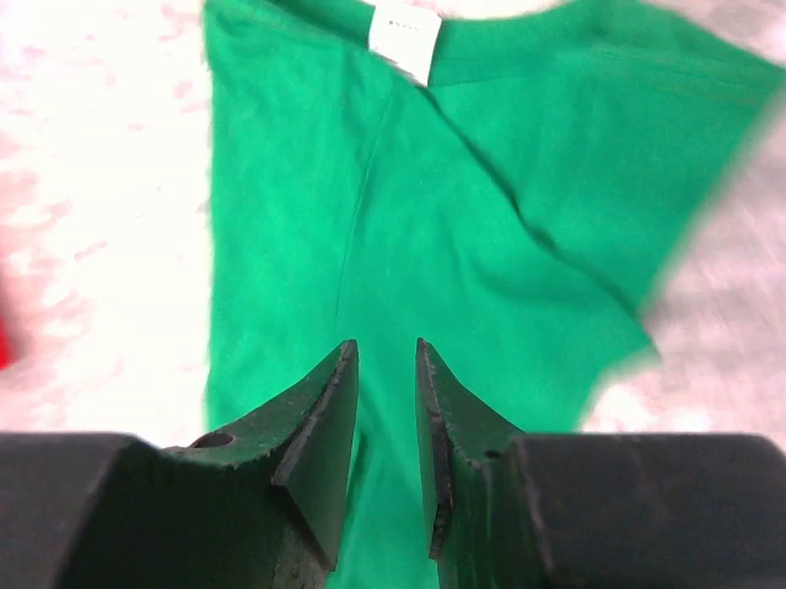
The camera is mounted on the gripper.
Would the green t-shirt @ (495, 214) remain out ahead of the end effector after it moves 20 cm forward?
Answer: no
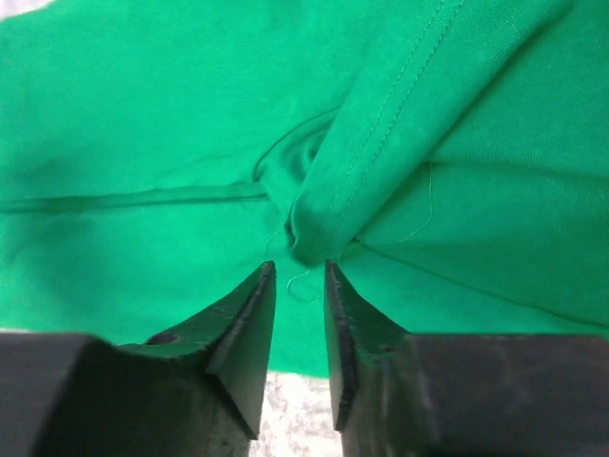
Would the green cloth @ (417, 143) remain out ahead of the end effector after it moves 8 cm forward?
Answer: no
